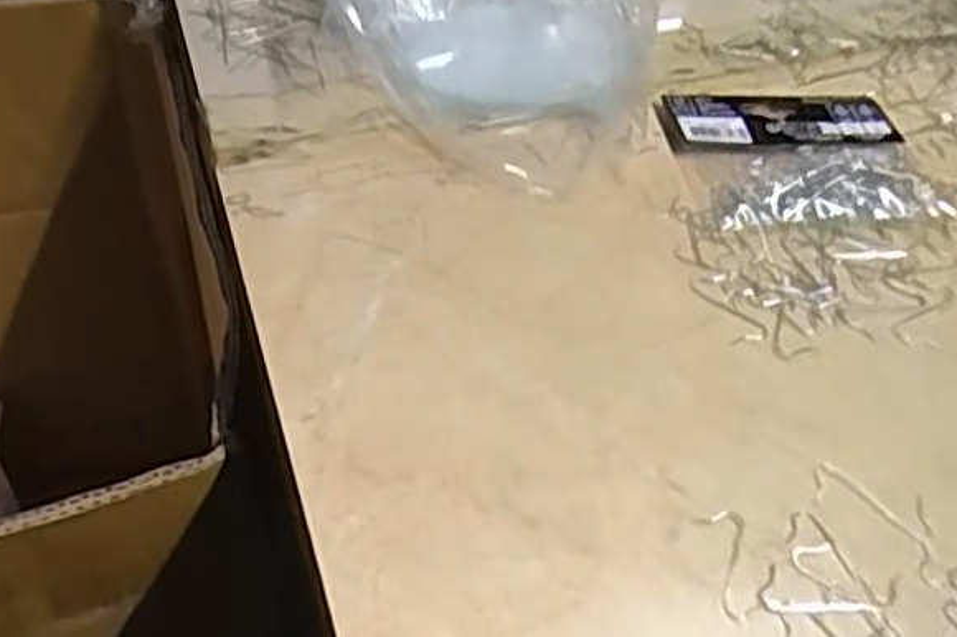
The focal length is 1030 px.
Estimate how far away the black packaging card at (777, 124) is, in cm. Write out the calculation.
Opposite edges: (659, 124), (894, 124)
Physical size ≈ 10.8 cm
Apparent size = 894 - 659 = 235 px
Depth = focal length * physical size / apparent size = 1030 * 10.8 / 235 = 47.3 cm
